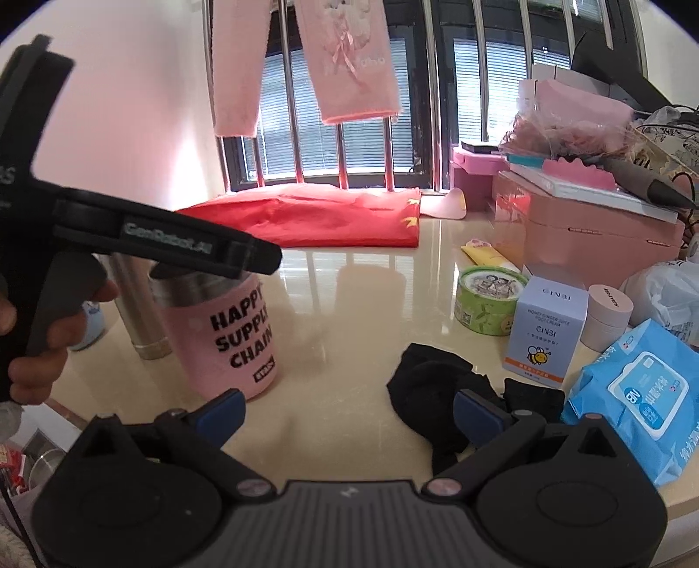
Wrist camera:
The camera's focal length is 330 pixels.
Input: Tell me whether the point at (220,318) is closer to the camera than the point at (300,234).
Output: yes
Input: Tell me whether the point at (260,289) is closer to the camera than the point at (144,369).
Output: yes
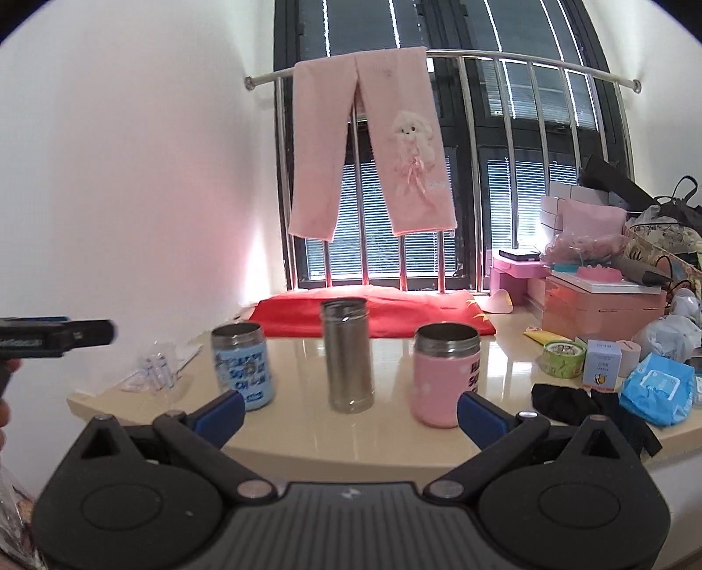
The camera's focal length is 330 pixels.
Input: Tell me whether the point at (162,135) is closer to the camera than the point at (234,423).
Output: no
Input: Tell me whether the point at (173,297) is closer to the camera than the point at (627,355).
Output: no
